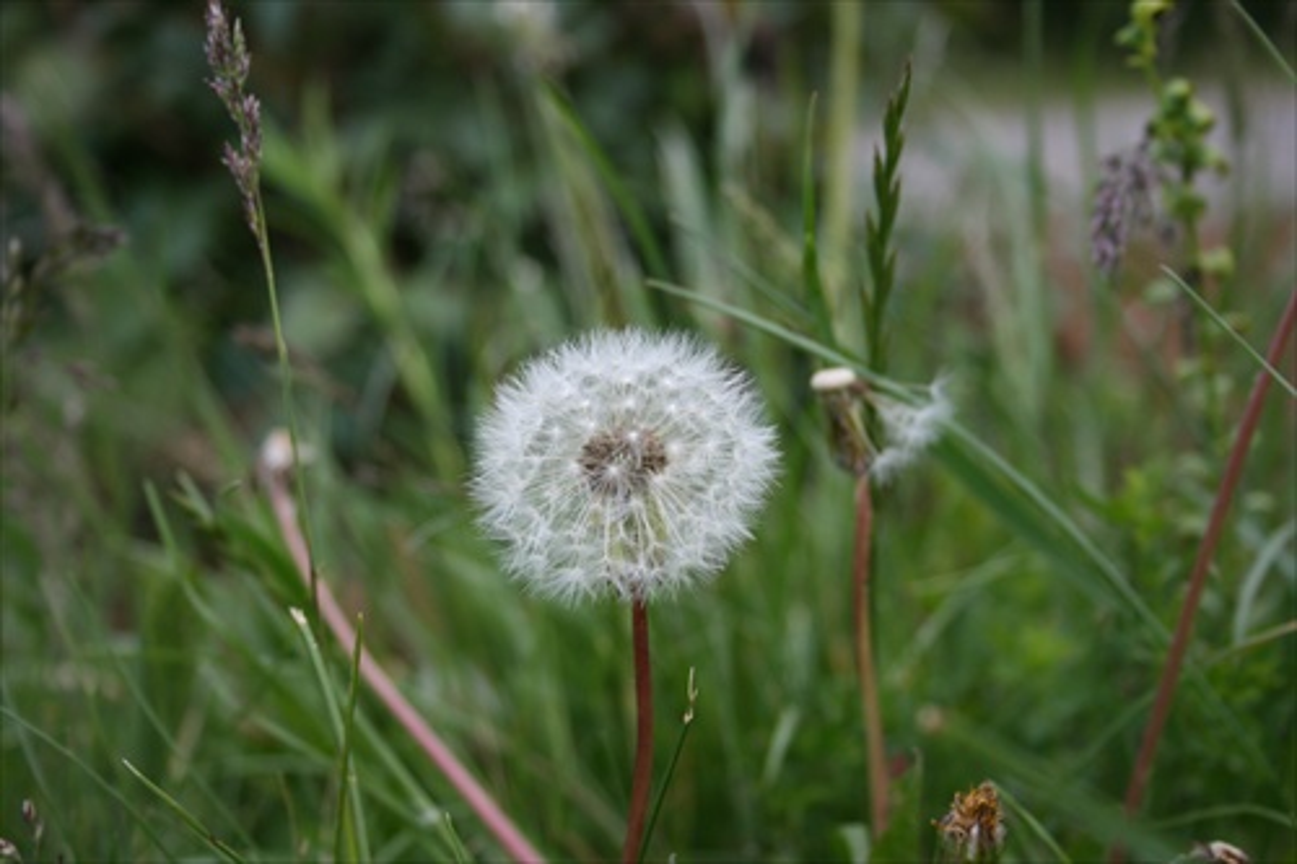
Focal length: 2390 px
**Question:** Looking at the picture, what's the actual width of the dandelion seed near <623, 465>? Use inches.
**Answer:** approx. 1.7 in

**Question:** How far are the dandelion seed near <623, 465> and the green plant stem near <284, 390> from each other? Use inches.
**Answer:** approx. 2.2 in

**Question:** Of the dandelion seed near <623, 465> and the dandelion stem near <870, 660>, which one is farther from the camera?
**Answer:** the dandelion stem

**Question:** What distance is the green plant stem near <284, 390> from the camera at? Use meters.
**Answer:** approx. 0.363 m

